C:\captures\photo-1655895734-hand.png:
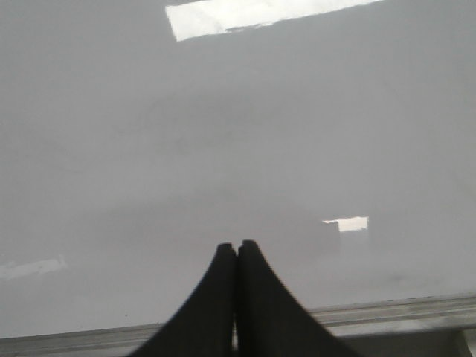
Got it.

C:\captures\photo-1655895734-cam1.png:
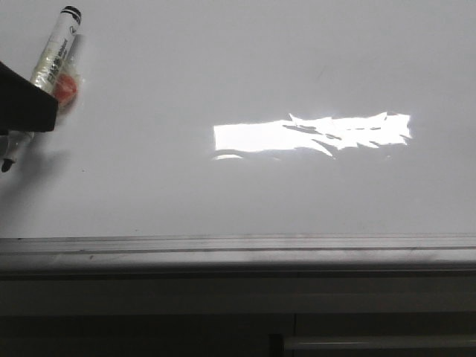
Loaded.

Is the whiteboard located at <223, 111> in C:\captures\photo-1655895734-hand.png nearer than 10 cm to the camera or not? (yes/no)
No.
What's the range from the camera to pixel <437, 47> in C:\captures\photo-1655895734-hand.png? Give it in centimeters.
The depth of pixel <437, 47> in C:\captures\photo-1655895734-hand.png is 22.8 cm.
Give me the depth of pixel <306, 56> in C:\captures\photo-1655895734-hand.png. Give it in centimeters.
The range from the camera to pixel <306, 56> in C:\captures\photo-1655895734-hand.png is 23.5 cm.
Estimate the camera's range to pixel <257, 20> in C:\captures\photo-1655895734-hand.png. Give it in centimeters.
The estimated depth of pixel <257, 20> in C:\captures\photo-1655895734-hand.png from the camera is 23.5 cm.
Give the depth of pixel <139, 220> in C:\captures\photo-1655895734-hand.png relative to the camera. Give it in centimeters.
The estimated depth of pixel <139, 220> in C:\captures\photo-1655895734-hand.png from the camera is 24.5 cm.
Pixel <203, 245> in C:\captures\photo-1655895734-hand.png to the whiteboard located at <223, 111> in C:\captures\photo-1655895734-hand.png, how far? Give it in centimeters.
The distance of pixel <203, 245> in C:\captures\photo-1655895734-hand.png from the whiteboard located at <223, 111> in C:\captures\photo-1655895734-hand.png is about 9.0 cm.
